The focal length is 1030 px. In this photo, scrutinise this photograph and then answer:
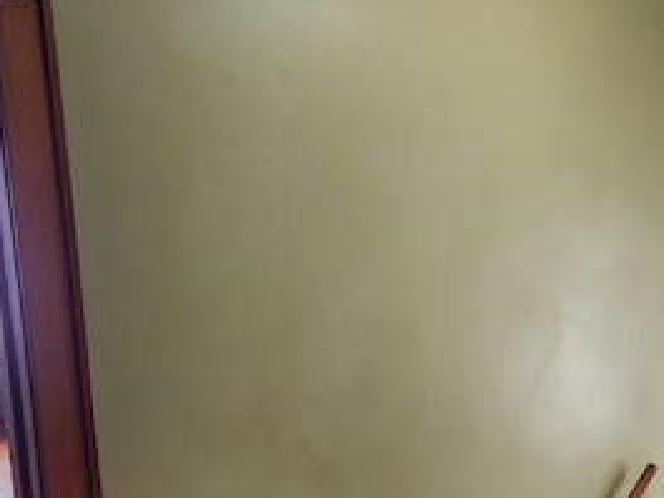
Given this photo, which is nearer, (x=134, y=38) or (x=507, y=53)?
(x=134, y=38)

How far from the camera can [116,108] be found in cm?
235

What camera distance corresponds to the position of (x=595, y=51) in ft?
11.4

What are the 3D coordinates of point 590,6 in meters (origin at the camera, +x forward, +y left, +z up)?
(3.44, -0.86, 0.81)

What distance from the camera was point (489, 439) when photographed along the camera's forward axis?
3.24 m

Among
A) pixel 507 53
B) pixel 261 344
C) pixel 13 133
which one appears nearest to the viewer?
pixel 13 133

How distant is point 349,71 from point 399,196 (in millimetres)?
372

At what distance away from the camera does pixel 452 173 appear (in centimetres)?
306

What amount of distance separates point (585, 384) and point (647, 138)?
935 millimetres

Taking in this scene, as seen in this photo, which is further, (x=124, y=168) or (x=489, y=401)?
(x=489, y=401)

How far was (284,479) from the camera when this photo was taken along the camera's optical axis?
2680 millimetres

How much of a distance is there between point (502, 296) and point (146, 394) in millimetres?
1265

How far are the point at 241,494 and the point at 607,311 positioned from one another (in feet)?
5.34

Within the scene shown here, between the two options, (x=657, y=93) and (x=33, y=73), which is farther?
(x=657, y=93)

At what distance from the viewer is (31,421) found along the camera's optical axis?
2277 millimetres

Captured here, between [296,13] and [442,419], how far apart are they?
123 cm

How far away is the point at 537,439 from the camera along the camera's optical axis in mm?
3403

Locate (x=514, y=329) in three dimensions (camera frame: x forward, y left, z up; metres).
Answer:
(3.28, -0.59, -0.26)

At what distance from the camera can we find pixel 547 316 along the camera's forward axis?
11.1ft

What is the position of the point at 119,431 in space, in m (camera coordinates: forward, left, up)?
(2.38, 0.47, -0.41)

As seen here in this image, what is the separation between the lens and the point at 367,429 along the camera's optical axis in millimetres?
2866

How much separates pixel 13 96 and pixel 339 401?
1118 millimetres

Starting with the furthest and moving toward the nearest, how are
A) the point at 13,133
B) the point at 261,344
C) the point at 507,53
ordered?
the point at 507,53 → the point at 261,344 → the point at 13,133
